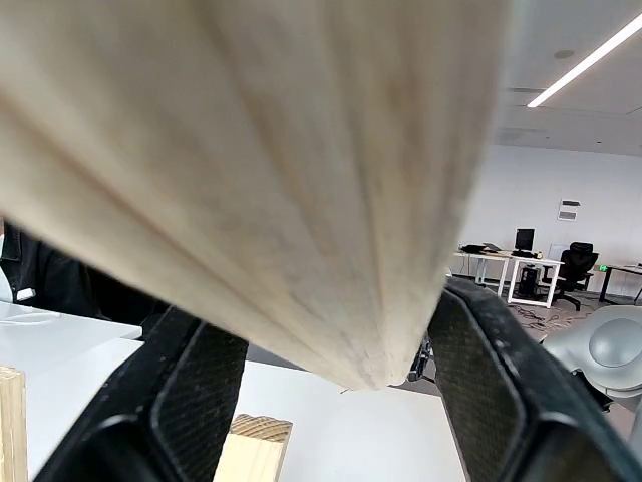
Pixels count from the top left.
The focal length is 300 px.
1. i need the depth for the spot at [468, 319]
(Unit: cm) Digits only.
6
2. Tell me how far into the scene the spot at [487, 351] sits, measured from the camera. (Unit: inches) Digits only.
2
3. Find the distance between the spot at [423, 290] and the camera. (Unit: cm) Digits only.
7
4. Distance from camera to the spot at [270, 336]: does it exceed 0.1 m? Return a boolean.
False
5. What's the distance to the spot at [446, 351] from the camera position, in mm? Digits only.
75
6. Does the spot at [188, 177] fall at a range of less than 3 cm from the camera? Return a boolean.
False
